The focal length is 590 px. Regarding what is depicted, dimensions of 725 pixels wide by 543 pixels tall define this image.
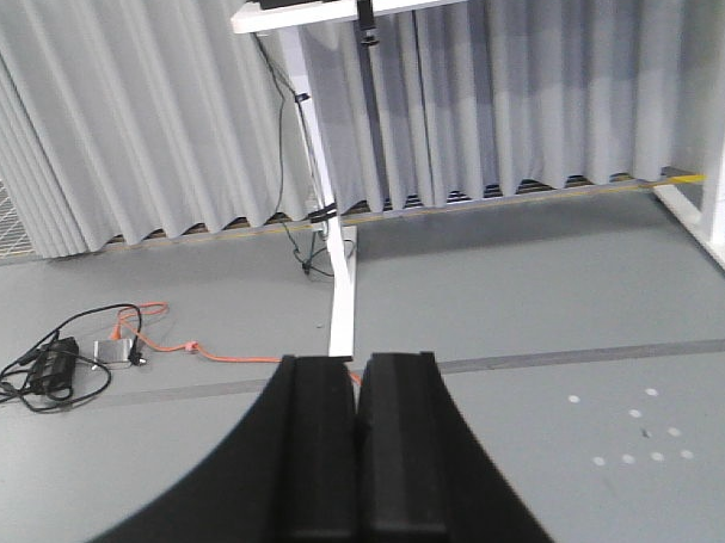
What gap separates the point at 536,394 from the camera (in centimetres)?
132.6

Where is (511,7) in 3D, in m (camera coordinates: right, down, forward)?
(0.448, -0.794, 1.751)

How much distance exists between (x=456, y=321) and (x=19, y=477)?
110.5 centimetres

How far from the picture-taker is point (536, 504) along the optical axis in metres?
1.100

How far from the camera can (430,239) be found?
195.8cm

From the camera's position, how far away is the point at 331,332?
159.5 centimetres

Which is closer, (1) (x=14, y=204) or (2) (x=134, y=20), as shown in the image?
(2) (x=134, y=20)

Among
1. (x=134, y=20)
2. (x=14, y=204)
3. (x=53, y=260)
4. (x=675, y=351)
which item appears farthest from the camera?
(x=53, y=260)

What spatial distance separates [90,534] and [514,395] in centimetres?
92.0

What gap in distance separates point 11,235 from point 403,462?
8.816 ft

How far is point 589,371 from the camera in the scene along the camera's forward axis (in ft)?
4.451

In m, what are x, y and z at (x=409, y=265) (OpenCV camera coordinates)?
(0.147, -0.019, 1.854)

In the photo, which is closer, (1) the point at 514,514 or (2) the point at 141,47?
(1) the point at 514,514

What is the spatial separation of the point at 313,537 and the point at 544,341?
4.772ft

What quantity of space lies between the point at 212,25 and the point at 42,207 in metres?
0.910

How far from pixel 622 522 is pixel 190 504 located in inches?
45.47

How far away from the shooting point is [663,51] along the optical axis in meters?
1.787

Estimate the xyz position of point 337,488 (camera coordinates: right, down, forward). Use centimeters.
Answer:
(-0.4, 3.4, 9.5)

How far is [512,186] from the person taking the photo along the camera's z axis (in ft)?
6.703

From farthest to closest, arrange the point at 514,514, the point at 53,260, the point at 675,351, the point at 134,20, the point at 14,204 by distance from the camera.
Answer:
the point at 53,260
the point at 14,204
the point at 134,20
the point at 675,351
the point at 514,514

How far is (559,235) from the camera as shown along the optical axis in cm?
185.0

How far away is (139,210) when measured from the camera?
218.5 centimetres

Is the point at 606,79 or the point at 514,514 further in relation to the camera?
the point at 606,79
